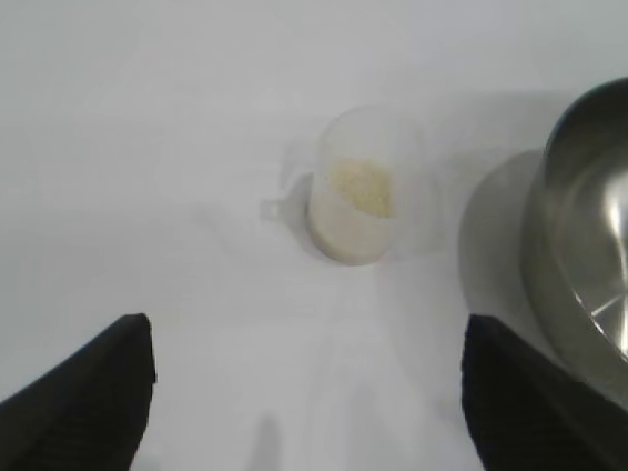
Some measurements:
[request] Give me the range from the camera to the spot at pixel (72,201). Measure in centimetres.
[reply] Approx. 34.8 centimetres
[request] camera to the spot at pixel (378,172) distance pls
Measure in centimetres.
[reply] Approx. 39.4 centimetres
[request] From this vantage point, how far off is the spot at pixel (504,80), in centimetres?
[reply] Approx. 45.6 centimetres
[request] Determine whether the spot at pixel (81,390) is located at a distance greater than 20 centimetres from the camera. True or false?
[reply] False
